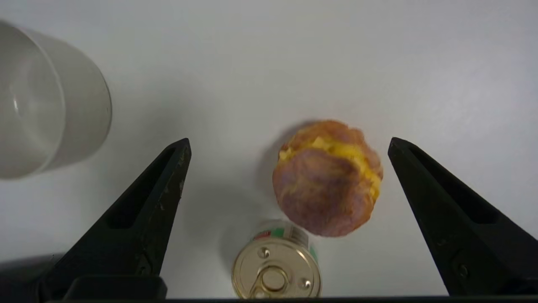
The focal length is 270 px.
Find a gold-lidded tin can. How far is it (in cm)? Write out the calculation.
Location: (275, 269)
Endpoints: (236, 259), (316, 258)
Size in the image = √((316 − 236)² + (259 − 258)²) = 80 px
Physical size ≈ 5.9 cm
Depth = focal length × physical size / size in the image = 270 × 5.9 / 80 = 19.9 cm
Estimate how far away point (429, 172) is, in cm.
9.6
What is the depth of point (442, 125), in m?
0.198
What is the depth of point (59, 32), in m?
0.243
